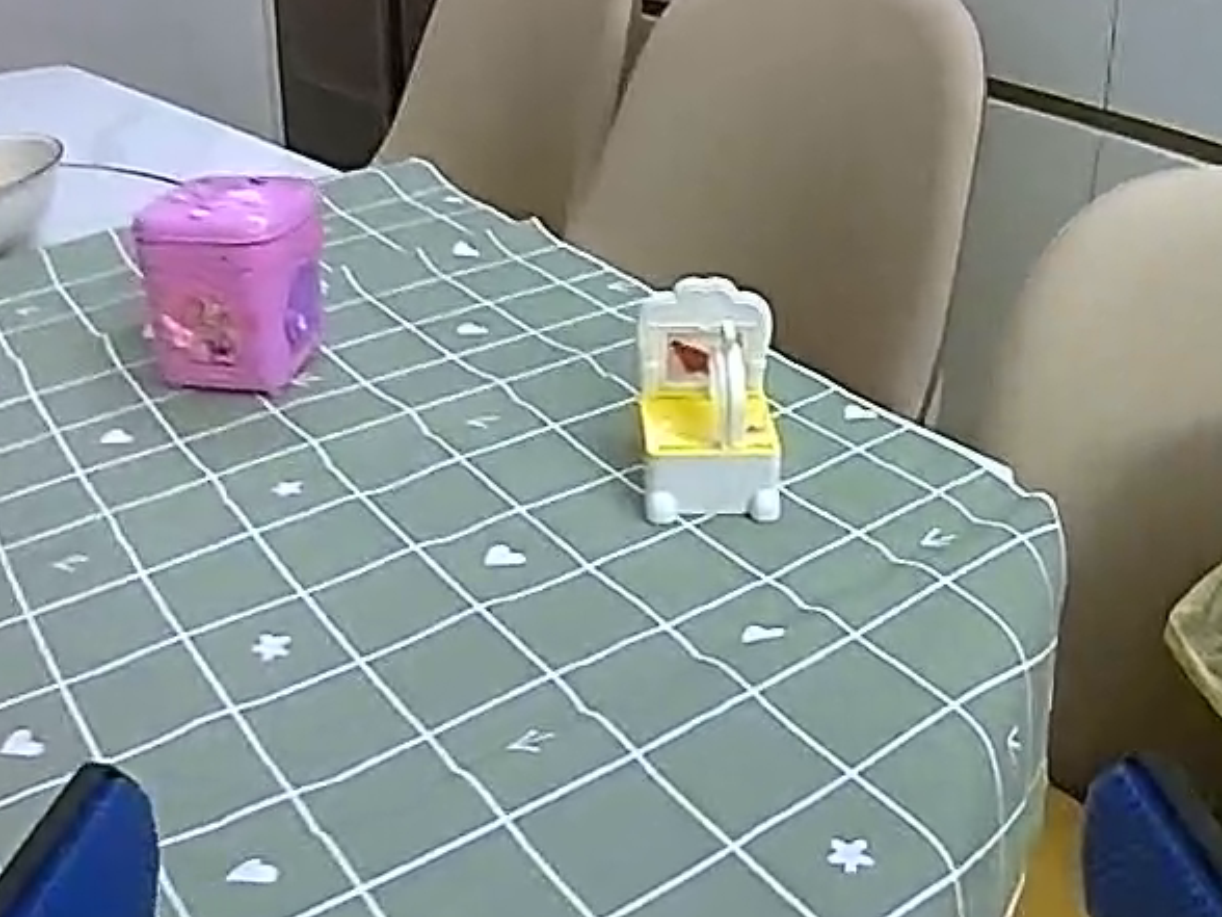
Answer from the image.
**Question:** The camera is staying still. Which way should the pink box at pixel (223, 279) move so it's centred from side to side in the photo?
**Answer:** right

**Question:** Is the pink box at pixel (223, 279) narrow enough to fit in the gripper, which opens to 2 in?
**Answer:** no

